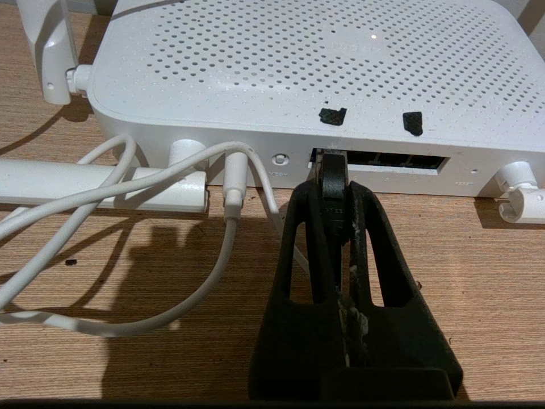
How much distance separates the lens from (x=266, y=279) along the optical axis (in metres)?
0.136

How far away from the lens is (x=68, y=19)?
0.139 meters

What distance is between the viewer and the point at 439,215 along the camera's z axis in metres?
0.161

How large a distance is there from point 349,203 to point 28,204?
107mm

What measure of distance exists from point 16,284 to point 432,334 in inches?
3.41

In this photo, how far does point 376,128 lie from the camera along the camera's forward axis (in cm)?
13.5

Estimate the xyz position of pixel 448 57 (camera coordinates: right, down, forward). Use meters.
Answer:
(0.081, -0.067, 0.162)

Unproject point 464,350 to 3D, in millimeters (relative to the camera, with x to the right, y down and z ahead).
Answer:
(72, 55, 131)

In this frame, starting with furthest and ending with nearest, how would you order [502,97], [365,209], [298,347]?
1. [502,97]
2. [365,209]
3. [298,347]

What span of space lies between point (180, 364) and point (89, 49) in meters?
0.164

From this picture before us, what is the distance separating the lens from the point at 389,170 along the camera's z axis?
0.493ft

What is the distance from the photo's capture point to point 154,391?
0.371ft

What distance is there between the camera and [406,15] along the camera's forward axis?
0.577ft

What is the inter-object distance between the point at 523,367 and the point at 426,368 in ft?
0.337

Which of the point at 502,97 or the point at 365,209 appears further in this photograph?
the point at 502,97

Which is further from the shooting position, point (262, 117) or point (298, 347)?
point (262, 117)

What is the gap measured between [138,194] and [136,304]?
37 mm

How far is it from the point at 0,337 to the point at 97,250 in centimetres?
3.7

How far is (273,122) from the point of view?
0.430 feet

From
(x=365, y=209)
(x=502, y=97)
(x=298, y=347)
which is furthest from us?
(x=502, y=97)

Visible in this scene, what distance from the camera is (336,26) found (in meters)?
0.165

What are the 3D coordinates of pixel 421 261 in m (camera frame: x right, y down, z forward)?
(0.062, 0.024, 0.148)
